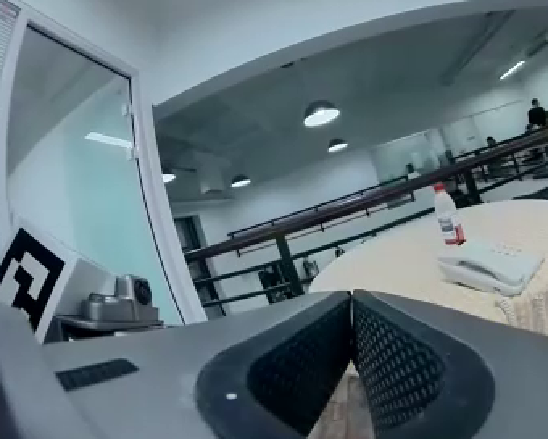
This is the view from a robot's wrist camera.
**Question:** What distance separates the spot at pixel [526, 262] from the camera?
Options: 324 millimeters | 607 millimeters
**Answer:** 324 millimeters

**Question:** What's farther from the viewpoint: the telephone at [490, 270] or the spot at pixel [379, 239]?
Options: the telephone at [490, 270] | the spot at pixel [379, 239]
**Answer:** the spot at pixel [379, 239]

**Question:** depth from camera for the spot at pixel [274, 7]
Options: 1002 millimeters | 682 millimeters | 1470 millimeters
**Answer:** 1470 millimeters

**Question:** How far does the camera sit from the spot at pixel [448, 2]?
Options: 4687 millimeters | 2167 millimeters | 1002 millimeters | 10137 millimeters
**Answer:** 1002 millimeters

